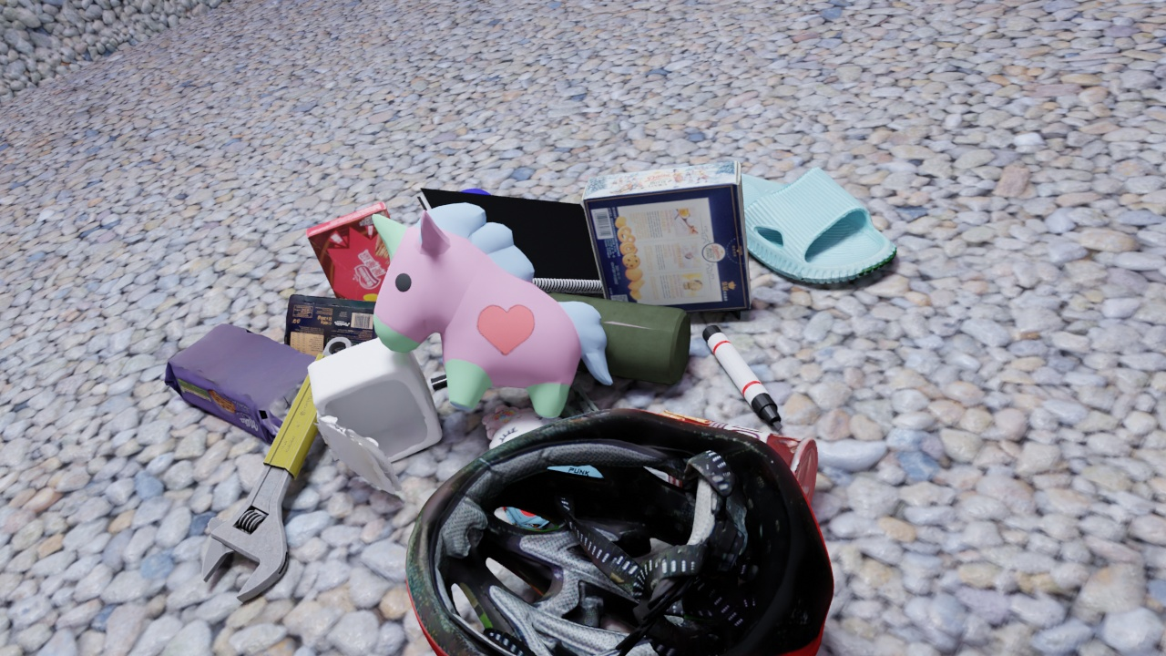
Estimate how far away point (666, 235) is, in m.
0.785
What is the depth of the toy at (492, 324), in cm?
71.9
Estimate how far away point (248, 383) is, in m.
0.854
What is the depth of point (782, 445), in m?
0.608
